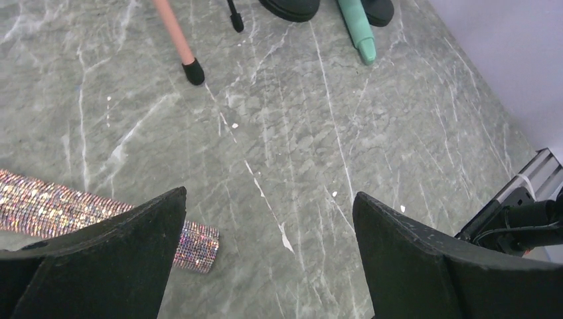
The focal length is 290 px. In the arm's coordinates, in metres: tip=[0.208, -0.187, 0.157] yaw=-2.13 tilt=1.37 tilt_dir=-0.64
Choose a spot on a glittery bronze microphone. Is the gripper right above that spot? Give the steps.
Glittery bronze microphone: at (46, 209)
Spot straight below the gripper: (220, 236)
Offset right in the picture ≈ -0.124 m
Offset up in the picture ≈ 0.006 m
Picture right, in the arm's axes = (cos(yaw), sin(yaw)) = (cos(-2.13), sin(-2.13)) = (-0.531, -0.848)
Picture up, in the arm's axes = (-sin(yaw), cos(yaw)) = (0.848, -0.531)
Move = offset right · picture right + offset up · picture up = -0.124 · (-0.531, -0.848) + 0.006 · (0.848, -0.531) = (0.071, 0.102) m
New position = tip + move = (0.208, -0.187) + (0.071, 0.102) = (0.279, -0.085) m
Distance to move = √(0.071² + 0.102²) = 0.124 m
Lined up (within 0.02 m)? 0.124 ≥ 0.02, so no
